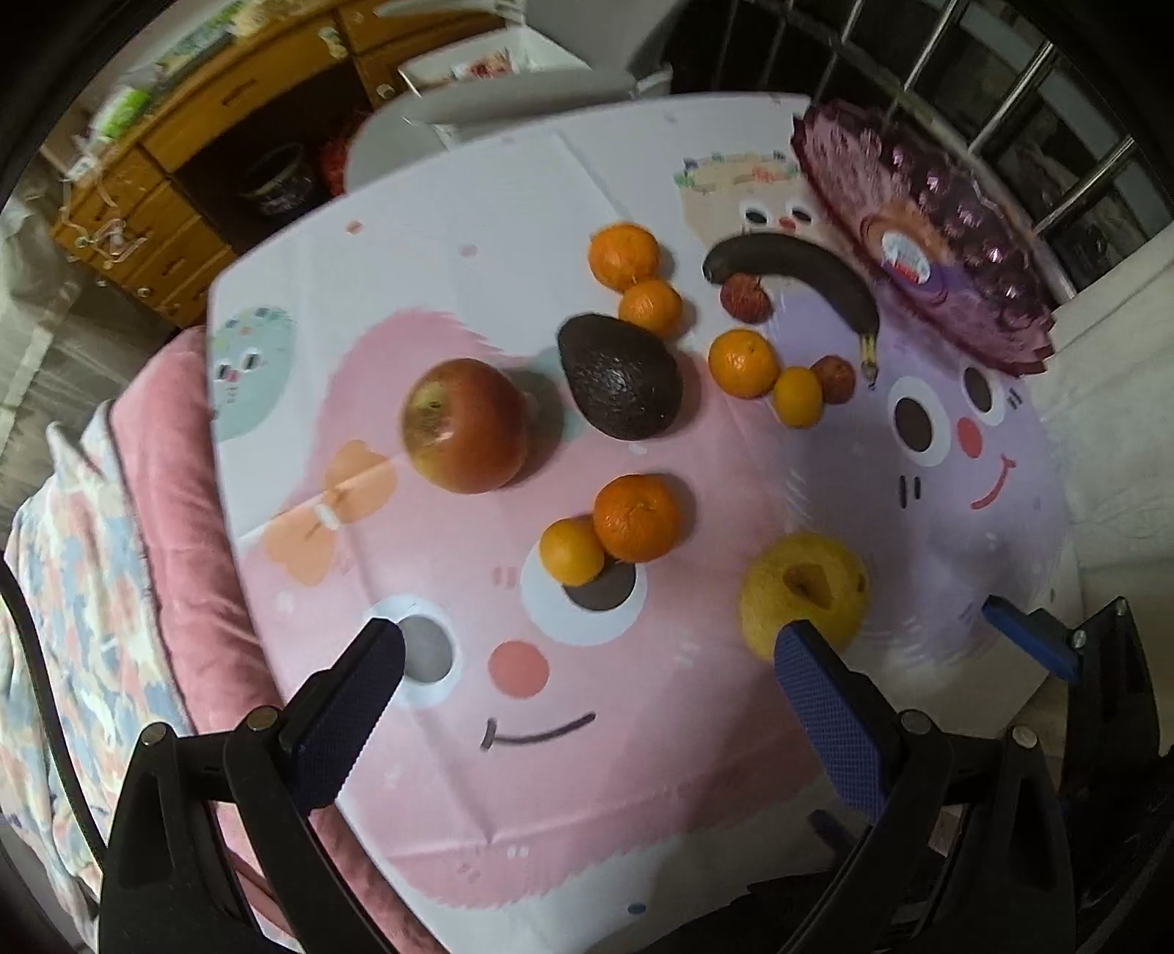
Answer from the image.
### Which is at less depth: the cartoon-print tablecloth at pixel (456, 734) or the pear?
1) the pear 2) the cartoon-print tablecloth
1

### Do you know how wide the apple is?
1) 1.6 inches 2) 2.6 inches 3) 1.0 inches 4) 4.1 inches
2

